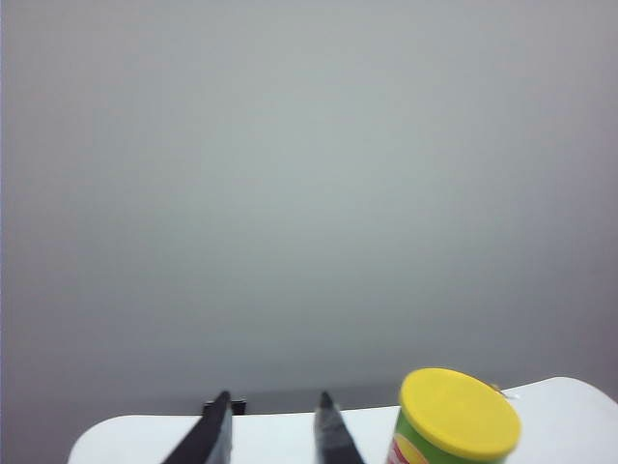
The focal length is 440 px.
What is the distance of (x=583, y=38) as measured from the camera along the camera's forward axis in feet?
2.58

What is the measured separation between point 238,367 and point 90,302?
0.999 feet

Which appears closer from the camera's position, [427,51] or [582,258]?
[427,51]

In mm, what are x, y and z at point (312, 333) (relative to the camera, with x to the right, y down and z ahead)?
(-10, 205, 899)

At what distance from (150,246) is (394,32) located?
1.757 feet

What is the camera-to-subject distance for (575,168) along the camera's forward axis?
892 millimetres

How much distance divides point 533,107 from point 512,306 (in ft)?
1.47

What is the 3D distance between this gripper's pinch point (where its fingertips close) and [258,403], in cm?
89.9

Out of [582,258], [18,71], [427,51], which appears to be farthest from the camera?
[582,258]

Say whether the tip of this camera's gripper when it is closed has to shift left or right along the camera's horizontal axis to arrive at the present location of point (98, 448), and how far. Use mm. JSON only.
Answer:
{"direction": "left", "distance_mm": 207}

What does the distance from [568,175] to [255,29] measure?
0.67m

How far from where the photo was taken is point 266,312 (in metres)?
0.85

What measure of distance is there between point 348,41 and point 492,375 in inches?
33.34

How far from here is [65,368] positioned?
788 mm

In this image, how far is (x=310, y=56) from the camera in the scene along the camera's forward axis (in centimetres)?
69.0

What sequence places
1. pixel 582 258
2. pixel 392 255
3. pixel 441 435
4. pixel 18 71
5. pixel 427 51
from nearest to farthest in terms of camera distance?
1. pixel 441 435
2. pixel 18 71
3. pixel 427 51
4. pixel 392 255
5. pixel 582 258

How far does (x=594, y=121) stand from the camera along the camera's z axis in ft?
2.80

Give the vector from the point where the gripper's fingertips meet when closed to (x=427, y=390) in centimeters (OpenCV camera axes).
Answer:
(7.6, 5.7, 17.1)

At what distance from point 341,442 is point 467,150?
0.81m

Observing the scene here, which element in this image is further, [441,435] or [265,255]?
[265,255]

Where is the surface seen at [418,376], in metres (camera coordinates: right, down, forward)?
(0.064, 0.090, 0.276)

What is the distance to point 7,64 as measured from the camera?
0.60m

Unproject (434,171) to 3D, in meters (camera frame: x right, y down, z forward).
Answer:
(0.219, -0.115, 0.822)

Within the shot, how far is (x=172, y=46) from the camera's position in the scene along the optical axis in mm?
640

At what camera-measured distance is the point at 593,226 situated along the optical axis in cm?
96.7

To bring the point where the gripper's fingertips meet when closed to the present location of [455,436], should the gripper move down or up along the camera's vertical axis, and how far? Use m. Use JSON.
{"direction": "down", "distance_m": 0.070}

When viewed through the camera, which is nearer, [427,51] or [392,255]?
[427,51]
